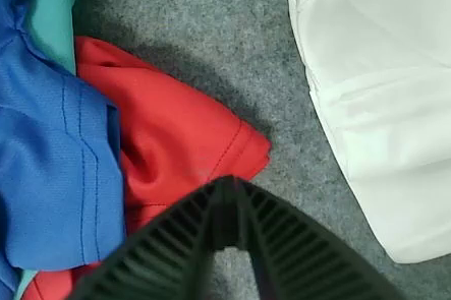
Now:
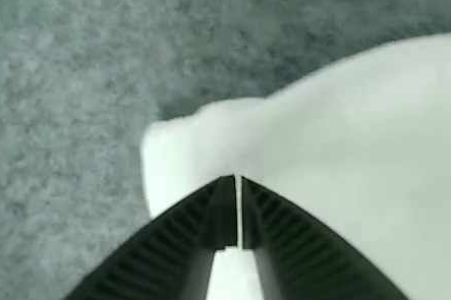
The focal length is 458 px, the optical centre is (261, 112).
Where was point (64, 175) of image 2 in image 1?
out of view
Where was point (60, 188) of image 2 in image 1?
out of view
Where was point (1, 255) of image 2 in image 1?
out of view
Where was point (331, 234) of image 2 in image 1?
on the gripper
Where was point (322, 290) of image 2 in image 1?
on the gripper
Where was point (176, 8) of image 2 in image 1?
out of view
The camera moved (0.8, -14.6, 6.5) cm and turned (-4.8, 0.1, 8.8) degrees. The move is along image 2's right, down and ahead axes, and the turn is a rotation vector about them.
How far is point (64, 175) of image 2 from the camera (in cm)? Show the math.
In image 1: out of view, so can't triangulate
Estimated depth ~ 15.5 cm
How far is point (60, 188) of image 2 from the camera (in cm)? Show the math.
In image 1: out of view, so can't triangulate
Estimated depth ~ 15.6 cm
